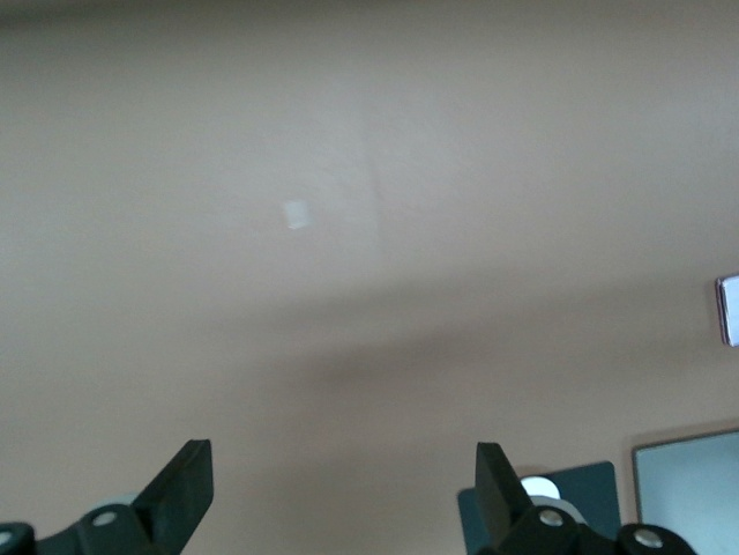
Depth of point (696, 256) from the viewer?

54.0 centimetres

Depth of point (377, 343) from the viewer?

54.2 centimetres

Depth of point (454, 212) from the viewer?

52.3 centimetres

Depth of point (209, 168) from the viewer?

50.7 centimetres

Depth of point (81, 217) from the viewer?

51.0 centimetres

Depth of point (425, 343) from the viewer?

54.4 centimetres

